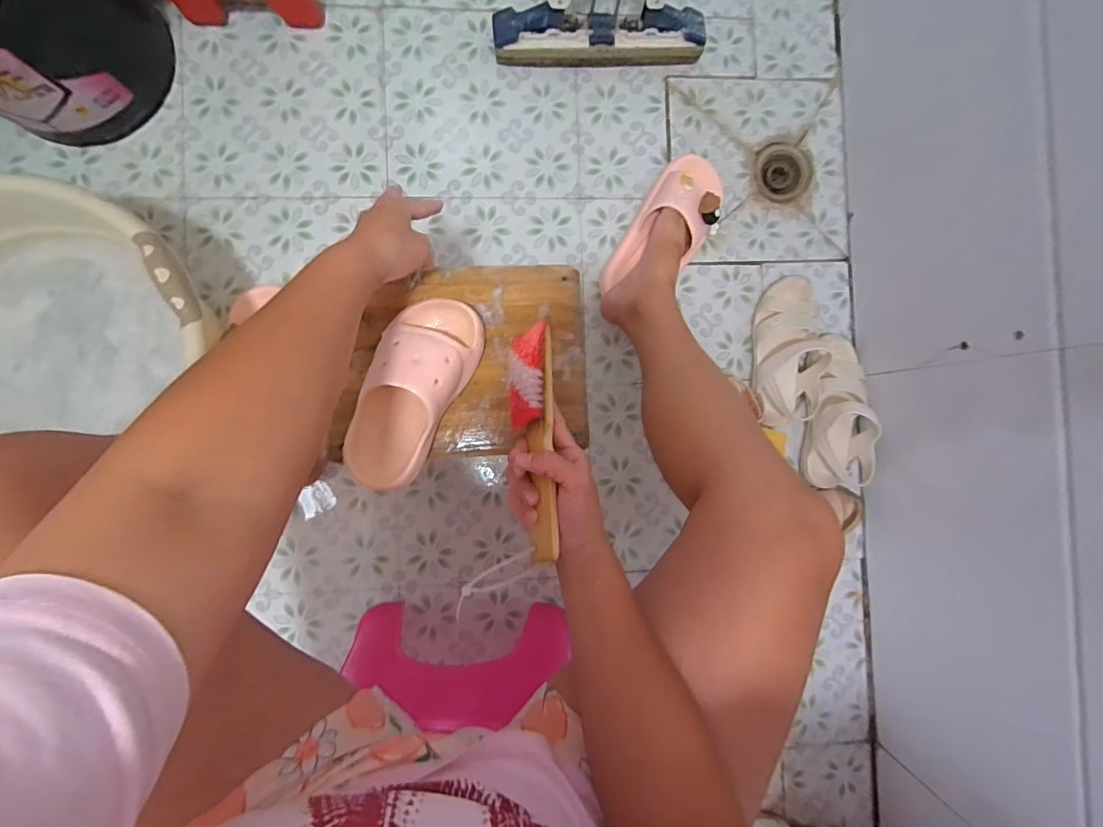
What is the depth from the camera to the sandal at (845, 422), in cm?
73.7
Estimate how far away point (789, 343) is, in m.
0.722
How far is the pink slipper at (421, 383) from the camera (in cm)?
44.4
